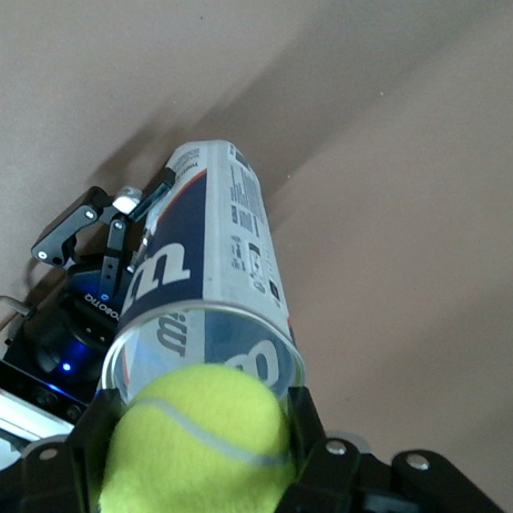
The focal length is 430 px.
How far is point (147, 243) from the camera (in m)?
0.226
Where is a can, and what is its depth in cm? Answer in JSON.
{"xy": [205, 299], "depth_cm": 15.4}
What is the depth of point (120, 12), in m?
0.275
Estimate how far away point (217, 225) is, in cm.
19.4
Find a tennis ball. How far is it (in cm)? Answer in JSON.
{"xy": [201, 440], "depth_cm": 11.8}
